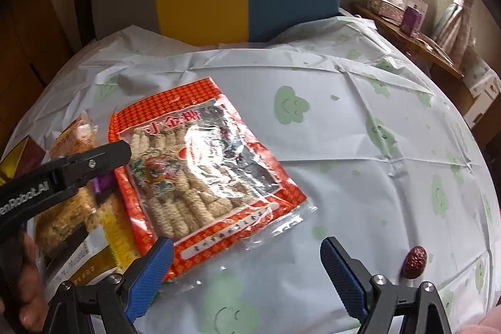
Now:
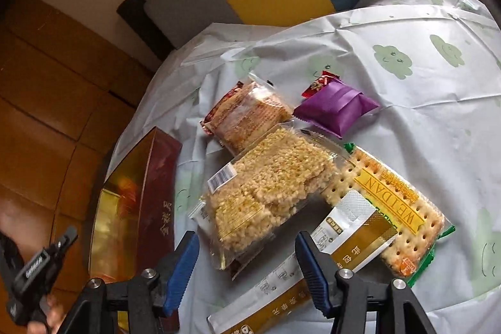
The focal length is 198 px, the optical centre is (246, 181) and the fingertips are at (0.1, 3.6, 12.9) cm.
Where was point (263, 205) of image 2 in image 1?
[51, 227]
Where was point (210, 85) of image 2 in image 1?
[75, 104]
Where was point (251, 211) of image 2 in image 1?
[46, 230]
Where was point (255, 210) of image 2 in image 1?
[47, 230]
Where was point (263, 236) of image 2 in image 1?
[55, 246]
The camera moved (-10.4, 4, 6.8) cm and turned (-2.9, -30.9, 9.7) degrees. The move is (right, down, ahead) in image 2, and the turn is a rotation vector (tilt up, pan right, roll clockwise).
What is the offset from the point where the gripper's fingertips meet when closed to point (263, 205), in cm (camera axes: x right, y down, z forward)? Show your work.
Match in image 1: (51, 227)
Lens distortion: too large to triangulate
Estimated depth ≈ 12.7 cm
Right of the camera = (x - centre x) × depth / focal length = (263 - 246) × 12.7 / 198 = 1.1 cm
Down from the camera = (y - centre y) × depth / focal length = (205 - 181) × 12.7 / 198 = 1.5 cm
Offset = (right, down, depth) - fingertips = (1.1, 1.5, 12.7) - (0.1, 3.6, 12.9) = (1.0, -2.1, -0.2) cm
Between the fingers? no
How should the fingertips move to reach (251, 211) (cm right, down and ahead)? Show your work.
Match in image 1: (46, 230)
Lens distortion: too large to triangulate
Estimated depth ≈ 12.7 cm
Right of the camera = (x - centre x) × depth / focal length = (251 - 246) × 12.7 / 198 = 0.3 cm
Down from the camera = (y - centre y) × depth / focal length = (211 - 181) × 12.7 / 198 = 1.9 cm
Offset = (right, down, depth) - fingertips = (0.3, 1.9, 12.7) - (0.1, 3.6, 12.9) = (0.2, -1.7, -0.2) cm
Between the fingers? maybe
